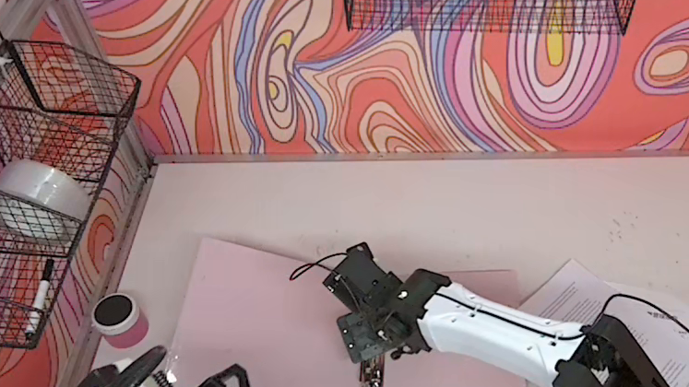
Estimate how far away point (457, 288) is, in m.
0.727
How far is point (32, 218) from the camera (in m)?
0.724
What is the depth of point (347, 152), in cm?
127.0
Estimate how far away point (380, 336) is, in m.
0.741
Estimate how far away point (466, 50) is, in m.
1.123
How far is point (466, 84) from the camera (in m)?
1.169
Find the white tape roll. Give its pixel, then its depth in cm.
(40, 185), 73.4 cm
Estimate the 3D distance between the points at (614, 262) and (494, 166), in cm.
29.9
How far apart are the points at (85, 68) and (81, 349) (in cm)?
44.1
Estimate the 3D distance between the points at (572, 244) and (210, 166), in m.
0.674
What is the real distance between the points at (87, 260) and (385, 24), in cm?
61.3
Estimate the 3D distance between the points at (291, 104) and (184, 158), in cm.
24.6
